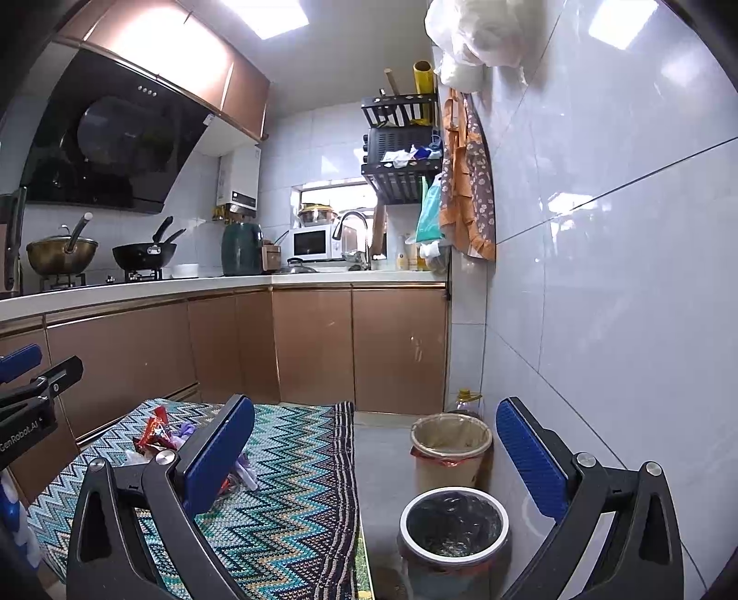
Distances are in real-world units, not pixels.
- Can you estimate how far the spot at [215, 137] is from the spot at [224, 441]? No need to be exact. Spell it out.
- One hundred seventy-seven centimetres.
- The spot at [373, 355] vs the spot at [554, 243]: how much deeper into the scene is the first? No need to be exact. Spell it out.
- Ninety-four centimetres.
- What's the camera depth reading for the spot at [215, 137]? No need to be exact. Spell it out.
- One hundred twenty centimetres.
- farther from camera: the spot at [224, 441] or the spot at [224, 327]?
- The spot at [224, 327].
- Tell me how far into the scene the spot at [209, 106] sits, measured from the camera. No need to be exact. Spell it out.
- Ninety centimetres.
